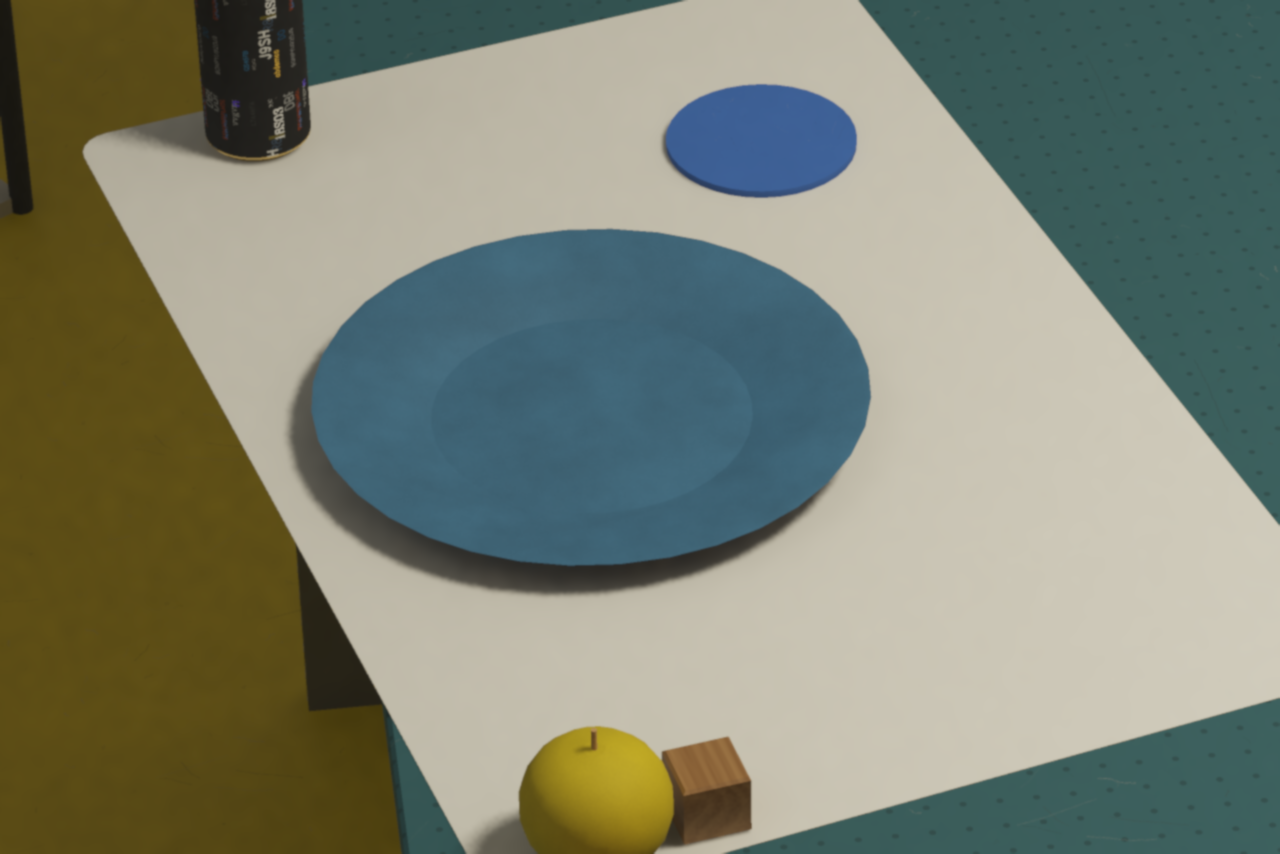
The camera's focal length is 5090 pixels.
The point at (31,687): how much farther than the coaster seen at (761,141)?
about 0.98 meters
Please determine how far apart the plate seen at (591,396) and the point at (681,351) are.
about 0.05 meters
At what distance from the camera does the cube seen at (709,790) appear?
about 2.11 meters
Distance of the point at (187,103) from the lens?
about 4.09 meters
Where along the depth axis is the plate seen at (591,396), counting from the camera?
about 2.37 meters
